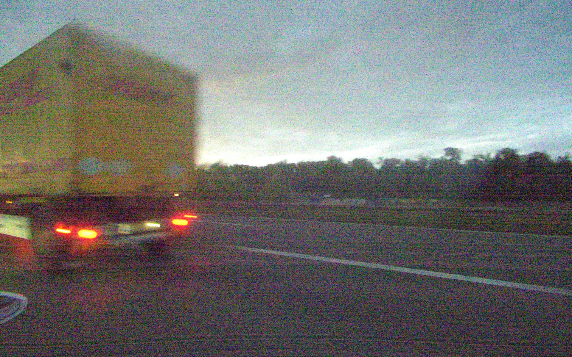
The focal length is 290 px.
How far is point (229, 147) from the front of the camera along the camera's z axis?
6.18 meters

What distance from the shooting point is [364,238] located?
8.65m

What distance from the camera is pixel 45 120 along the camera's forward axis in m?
5.04

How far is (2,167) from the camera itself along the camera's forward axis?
628 cm

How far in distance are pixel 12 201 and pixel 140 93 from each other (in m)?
6.40

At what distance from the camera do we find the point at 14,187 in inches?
228

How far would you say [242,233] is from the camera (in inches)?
376

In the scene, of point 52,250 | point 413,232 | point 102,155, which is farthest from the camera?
point 413,232

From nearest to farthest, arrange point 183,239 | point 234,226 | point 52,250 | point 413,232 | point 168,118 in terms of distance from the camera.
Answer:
point 168,118, point 183,239, point 52,250, point 413,232, point 234,226

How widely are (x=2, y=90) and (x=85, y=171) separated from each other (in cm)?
417

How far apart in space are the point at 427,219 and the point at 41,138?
1339cm

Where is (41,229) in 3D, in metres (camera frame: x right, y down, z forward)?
(-4.44, 0.80, 5.30)

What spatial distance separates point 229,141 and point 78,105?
2639 mm

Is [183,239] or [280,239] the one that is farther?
[280,239]

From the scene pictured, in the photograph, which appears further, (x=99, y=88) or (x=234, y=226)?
(x=234, y=226)

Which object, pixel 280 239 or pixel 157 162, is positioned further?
pixel 280 239

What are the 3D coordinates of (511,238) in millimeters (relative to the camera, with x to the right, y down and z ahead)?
(6955, 1624, 9042)

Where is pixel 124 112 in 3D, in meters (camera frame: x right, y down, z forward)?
(-2.36, -1.00, 4.27)

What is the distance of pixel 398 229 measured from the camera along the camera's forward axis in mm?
11266

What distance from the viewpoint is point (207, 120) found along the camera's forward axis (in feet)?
18.8

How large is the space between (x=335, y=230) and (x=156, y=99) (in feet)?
24.0

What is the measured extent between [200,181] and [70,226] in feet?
6.96

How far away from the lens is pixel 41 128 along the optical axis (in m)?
5.11
